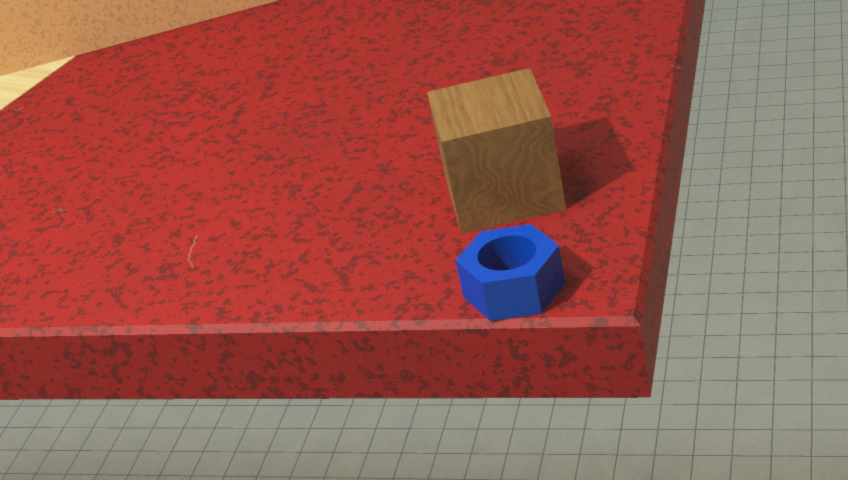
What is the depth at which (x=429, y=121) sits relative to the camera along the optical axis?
0.52 meters

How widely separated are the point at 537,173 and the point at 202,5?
233mm

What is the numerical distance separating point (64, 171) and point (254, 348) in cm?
14.1

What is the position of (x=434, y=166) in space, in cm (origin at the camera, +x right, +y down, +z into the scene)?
(0.4, -2.4, 48.9)

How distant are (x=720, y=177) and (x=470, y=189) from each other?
1.47m

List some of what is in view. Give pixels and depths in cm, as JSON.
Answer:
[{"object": "block", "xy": [497, 150], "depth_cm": 43.8}]

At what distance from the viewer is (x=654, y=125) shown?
1.586 feet

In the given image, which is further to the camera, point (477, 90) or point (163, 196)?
point (163, 196)

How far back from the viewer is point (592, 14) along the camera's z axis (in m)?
0.56

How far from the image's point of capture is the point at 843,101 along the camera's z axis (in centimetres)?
195.6

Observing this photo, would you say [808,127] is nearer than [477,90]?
No

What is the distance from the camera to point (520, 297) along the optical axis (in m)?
0.41

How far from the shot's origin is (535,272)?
40.4 cm

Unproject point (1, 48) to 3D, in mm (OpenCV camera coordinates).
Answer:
(-176, -80, 612)

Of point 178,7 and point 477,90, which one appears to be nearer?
point 477,90

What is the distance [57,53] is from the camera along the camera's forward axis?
61.8cm

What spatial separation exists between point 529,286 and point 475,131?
5.6 cm

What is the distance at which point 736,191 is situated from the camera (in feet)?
6.00
